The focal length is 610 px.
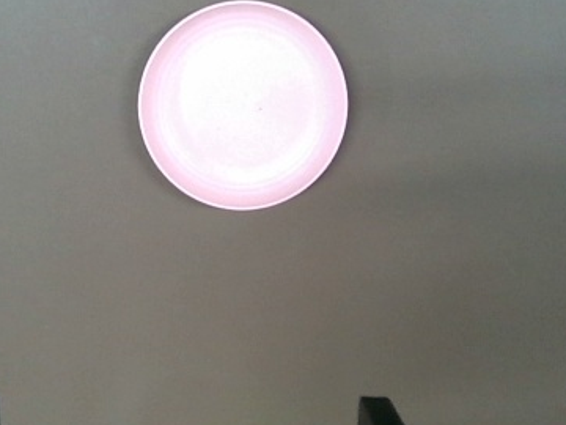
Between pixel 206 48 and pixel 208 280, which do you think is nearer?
pixel 206 48

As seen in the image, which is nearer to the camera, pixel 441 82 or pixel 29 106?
pixel 29 106

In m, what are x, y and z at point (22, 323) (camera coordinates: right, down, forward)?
(-0.284, 0.121, 0.639)

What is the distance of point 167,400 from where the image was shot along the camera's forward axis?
68.4 cm

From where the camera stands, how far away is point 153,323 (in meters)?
0.66

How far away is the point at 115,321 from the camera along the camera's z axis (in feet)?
2.13

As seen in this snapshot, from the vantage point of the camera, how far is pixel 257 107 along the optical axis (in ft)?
1.94

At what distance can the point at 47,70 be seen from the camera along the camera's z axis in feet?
1.86

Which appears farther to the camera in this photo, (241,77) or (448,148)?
(448,148)

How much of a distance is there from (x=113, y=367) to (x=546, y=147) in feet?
1.68

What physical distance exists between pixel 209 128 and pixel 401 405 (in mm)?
385

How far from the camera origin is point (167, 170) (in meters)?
0.58

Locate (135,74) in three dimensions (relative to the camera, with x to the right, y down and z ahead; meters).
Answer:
(-0.143, -0.134, 0.578)

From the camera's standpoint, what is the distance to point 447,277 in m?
0.67

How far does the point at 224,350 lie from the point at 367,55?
13.56 inches

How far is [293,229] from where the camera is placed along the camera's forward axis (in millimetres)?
640

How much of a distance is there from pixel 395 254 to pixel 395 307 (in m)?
0.06

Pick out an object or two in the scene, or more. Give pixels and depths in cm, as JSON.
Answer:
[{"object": "pink plate", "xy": [244, 104], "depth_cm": 58.9}]
